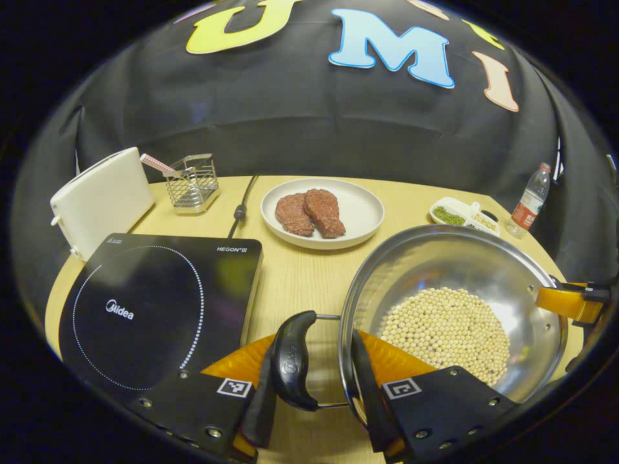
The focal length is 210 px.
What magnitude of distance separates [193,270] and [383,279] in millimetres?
195

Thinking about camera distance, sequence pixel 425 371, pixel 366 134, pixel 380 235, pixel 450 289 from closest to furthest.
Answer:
pixel 425 371, pixel 450 289, pixel 380 235, pixel 366 134

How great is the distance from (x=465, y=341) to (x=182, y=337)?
28.8 centimetres

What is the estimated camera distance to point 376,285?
6.96 inches

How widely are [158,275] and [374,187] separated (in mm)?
481

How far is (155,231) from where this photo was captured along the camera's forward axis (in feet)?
1.098

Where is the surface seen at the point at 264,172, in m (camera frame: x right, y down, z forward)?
(-0.131, -0.193, 0.557)

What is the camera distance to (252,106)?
422 millimetres

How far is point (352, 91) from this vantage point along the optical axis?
1.319 feet

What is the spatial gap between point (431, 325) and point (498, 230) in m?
0.350

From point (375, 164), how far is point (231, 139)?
1.334 ft

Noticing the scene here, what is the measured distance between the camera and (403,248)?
0.182m

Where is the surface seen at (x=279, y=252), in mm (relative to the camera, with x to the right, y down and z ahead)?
(-45, 35, 302)

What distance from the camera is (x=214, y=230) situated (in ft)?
1.114

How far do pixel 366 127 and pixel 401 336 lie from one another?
1.740ft

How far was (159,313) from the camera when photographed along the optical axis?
144mm

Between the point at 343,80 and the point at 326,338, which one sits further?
the point at 343,80

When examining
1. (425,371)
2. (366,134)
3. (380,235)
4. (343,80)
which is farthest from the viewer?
(366,134)

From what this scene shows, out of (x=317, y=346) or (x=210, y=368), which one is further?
(x=317, y=346)

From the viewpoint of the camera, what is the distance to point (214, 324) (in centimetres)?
14.7

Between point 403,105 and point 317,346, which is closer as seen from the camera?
point 317,346

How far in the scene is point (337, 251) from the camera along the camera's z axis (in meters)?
0.307

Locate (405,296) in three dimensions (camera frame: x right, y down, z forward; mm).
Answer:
(107, 82, 203)
